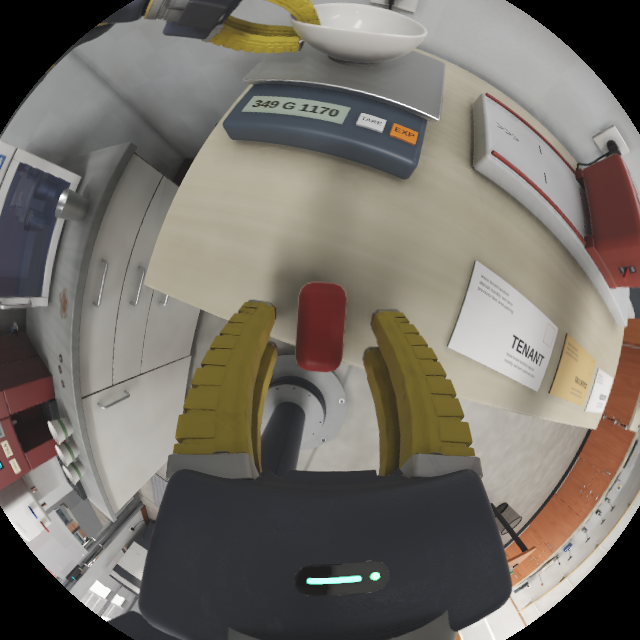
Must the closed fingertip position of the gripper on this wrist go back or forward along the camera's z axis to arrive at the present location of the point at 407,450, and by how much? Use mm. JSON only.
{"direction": "back", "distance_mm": 86}

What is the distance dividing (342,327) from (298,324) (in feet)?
0.092

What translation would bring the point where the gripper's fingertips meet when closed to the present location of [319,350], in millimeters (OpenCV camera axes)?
(-2, 7, -9)

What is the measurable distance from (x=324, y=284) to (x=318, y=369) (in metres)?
0.054

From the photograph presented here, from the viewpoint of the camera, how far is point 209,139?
0.633 feet

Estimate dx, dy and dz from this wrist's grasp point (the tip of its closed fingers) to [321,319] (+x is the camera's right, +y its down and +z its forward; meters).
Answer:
(-0.001, -0.012, -0.010)

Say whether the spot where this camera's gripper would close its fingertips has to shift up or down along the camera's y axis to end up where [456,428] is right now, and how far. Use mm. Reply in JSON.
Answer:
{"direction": "down", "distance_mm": 26}

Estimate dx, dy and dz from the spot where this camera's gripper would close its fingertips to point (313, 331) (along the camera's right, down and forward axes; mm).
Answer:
(-6, -5, -10)

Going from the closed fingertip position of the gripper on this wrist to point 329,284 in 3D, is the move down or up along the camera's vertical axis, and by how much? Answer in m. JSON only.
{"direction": "up", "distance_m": 0.034}

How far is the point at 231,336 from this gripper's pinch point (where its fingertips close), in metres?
0.064

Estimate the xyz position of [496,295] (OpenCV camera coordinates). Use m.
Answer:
(0.197, -0.027, 0.194)

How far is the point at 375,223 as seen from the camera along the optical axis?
197 millimetres

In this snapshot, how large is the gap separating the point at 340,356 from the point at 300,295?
0.047m

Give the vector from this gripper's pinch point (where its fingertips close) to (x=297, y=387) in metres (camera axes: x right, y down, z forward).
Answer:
(-0.099, 0.279, 0.781)

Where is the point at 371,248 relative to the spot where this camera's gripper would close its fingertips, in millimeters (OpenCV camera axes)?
(47, -79, 52)

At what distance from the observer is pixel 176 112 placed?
494mm

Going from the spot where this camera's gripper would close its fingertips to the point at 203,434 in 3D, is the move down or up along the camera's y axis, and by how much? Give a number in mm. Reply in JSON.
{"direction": "down", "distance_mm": 23}

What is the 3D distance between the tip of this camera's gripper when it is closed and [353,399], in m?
1.015

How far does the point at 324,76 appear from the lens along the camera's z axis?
0.449ft

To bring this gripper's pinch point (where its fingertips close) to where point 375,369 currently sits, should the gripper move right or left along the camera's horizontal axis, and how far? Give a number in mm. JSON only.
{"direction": "right", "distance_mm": 33}
